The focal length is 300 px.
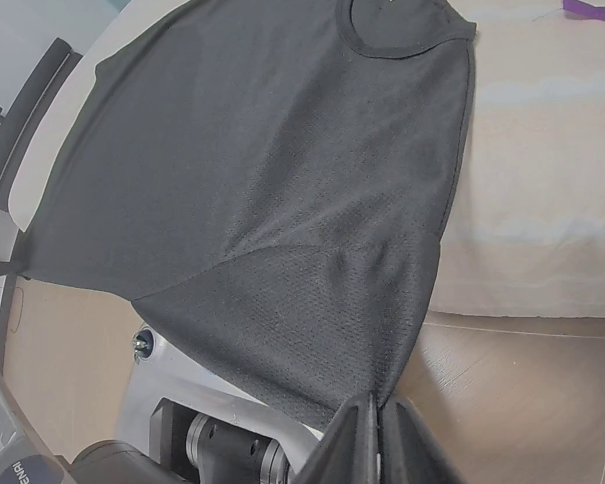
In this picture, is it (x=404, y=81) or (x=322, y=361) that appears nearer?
(x=322, y=361)

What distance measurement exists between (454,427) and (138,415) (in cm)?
51.8

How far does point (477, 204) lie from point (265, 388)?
0.135 meters

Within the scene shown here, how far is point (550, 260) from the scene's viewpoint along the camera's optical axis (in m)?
0.127

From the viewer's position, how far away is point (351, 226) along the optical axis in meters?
0.132

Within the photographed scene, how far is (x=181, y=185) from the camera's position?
0.722 feet

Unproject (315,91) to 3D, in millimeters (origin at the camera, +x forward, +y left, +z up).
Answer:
(176, -6, 93)

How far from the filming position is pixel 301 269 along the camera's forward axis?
13.7 cm

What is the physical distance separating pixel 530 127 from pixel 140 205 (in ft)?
0.915

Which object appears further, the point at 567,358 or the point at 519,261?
the point at 567,358

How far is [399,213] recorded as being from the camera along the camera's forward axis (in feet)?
0.403

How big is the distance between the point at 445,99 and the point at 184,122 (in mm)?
209

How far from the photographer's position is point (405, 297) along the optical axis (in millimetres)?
105

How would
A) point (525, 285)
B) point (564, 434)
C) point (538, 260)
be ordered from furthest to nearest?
1. point (564, 434)
2. point (525, 285)
3. point (538, 260)

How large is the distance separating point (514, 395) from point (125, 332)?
42.51 inches

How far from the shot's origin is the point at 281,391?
125mm

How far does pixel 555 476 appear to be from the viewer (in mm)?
293

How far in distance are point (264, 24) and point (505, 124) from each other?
0.235 m

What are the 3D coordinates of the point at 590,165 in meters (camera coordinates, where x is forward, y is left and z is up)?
(0.096, -0.132, 0.037)

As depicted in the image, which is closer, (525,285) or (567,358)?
(525,285)

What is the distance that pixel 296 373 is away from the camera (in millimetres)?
121

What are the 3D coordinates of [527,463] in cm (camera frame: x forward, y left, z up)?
(32.6, -34.2, -36.8)

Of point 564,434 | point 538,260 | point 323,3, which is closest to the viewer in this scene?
point 538,260
